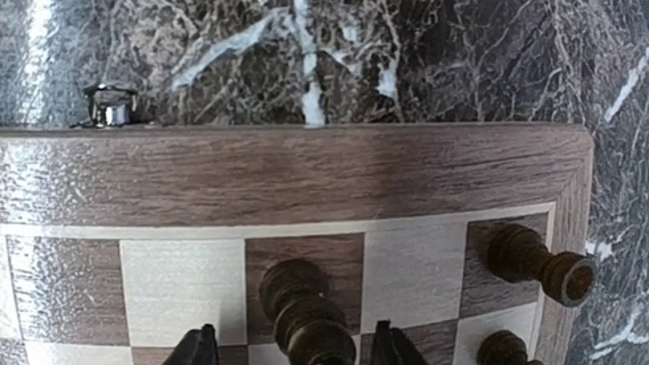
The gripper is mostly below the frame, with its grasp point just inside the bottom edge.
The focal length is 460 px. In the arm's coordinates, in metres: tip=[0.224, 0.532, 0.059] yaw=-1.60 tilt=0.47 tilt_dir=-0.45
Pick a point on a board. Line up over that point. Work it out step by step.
Board: pixel (279, 175)
Where the gripper would land: (282, 320)
Gap right in the image ≈ 0.000 m
Gap up in the image ≈ 0.038 m
Image right, in the arm's axes = (cos(yaw), sin(yaw)) = (cos(-1.60), sin(-1.60)) = (-0.029, -1.000)
Image up, in the arm's axes = (-sin(yaw), cos(yaw)) = (1.000, -0.029)
Move = gap right · image right + gap up · image up = 0.000 · (-0.029, -1.000) + 0.038 · (1.000, -0.029) = (0.038, -0.001) m
Goal = tip + move = (0.224, 0.532) + (0.038, -0.001) = (0.262, 0.531) m
Distance to move = √(0.038² + (-0.001)²) = 0.038 m
Lined up before moving (within 0.02 m)? 0.038 ≥ 0.02, so no
